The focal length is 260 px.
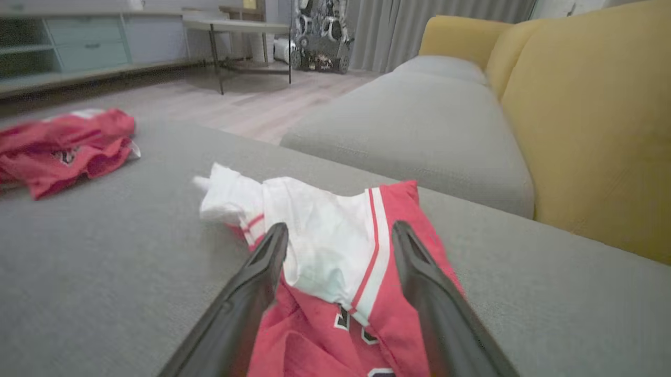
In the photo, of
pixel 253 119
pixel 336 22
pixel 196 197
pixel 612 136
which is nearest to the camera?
pixel 196 197

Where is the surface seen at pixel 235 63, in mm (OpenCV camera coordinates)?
(-1062, -1550, 2708)

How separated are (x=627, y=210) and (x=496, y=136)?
33.3 cm

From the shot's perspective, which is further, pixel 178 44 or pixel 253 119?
pixel 178 44

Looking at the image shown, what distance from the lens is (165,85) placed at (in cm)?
201.6

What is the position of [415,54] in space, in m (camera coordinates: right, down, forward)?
(0.979, -1.902, 3.133)

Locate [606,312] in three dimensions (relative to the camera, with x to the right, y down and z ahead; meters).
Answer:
(0.226, 0.086, 0.204)

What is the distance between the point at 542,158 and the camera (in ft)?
1.81

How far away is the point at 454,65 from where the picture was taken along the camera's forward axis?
5.754ft

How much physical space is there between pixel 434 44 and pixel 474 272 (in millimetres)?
2746

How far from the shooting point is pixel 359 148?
53.5 centimetres

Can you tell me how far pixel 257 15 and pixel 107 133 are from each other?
2988 mm

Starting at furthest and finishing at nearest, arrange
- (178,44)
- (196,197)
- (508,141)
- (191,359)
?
(178,44) > (508,141) > (196,197) > (191,359)

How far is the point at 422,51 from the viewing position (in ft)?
8.00

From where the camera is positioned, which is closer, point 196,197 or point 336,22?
point 196,197

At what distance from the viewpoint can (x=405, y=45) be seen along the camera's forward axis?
3128 mm

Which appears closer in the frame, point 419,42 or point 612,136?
point 612,136

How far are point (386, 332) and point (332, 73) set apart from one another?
332.8 centimetres

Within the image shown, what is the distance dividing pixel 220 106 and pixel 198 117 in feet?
0.80

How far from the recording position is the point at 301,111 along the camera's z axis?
1753 mm

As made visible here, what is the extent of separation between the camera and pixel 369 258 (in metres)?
0.20

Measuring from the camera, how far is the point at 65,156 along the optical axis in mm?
301

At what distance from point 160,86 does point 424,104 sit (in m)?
2.15
